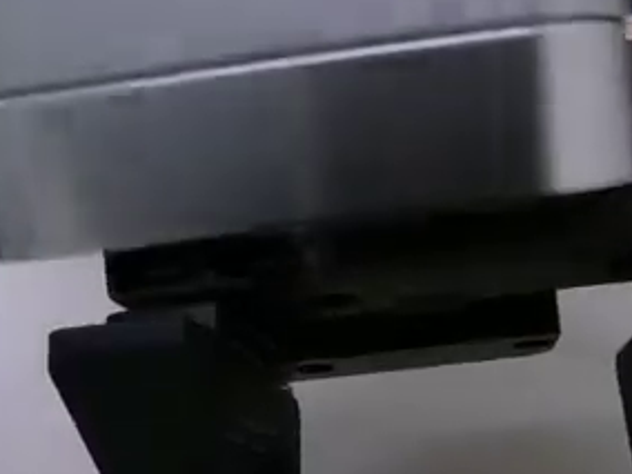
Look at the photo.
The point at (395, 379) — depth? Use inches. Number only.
7.8
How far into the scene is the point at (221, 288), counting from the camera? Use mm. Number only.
113
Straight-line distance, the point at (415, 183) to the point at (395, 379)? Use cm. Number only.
13.4
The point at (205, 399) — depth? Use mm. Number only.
108
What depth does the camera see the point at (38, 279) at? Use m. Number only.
0.251
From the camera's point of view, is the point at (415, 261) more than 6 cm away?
Yes.
